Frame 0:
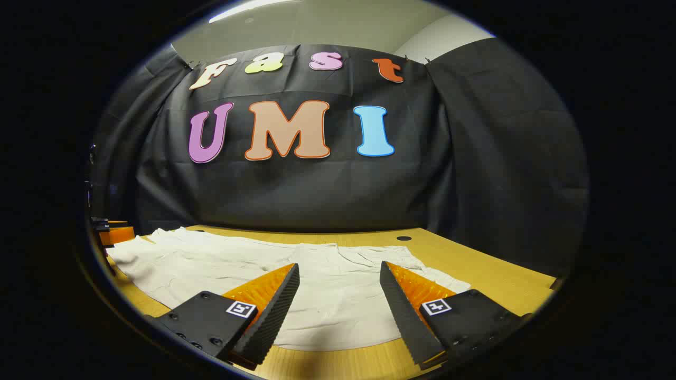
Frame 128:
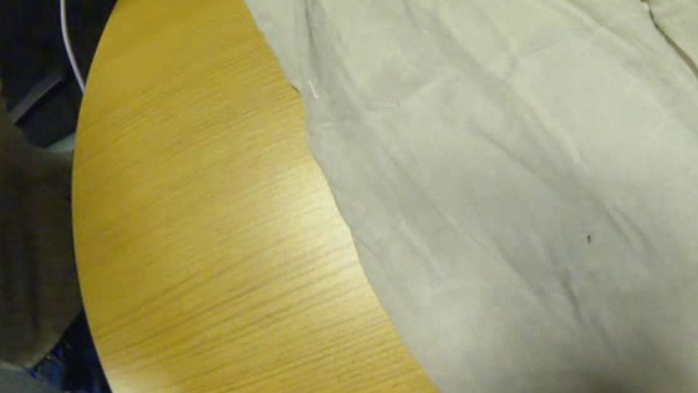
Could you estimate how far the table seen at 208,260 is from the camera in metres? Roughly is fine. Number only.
0.17

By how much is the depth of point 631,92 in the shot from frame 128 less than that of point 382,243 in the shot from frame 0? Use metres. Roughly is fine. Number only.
0.39

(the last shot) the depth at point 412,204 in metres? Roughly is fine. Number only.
0.15

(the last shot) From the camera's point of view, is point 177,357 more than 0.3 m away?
no

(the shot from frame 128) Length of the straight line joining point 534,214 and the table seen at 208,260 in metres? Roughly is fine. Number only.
0.14

